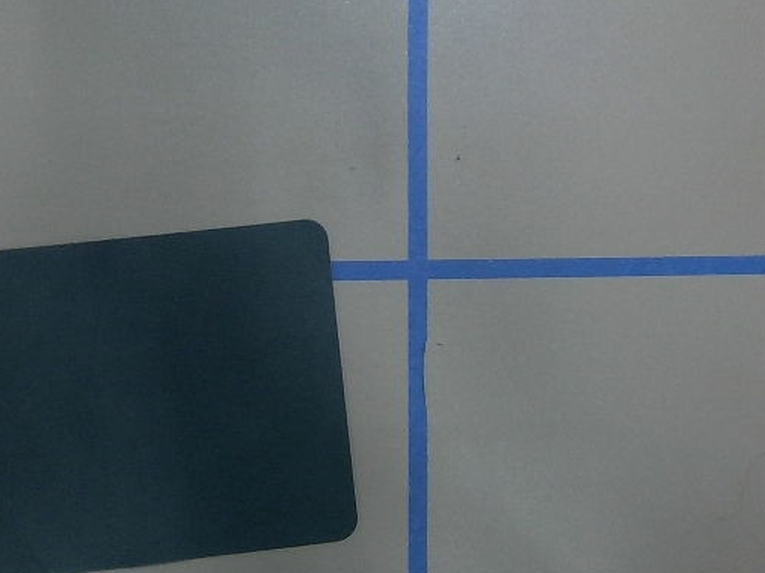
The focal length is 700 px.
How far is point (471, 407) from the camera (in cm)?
36.1
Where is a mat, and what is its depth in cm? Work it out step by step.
Location: (135, 403)
Edges: (111, 240), (146, 564)
Apparent span = √((146 - 111)² + (564 - 240)²) = 326 px
Physical span ≈ 16.4 cm
Distance from the camera = focal length · physical span / apparent span = 700 · 16.4 / 326 = 35.2 cm
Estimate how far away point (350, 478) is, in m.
0.36
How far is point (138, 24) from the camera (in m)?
0.34
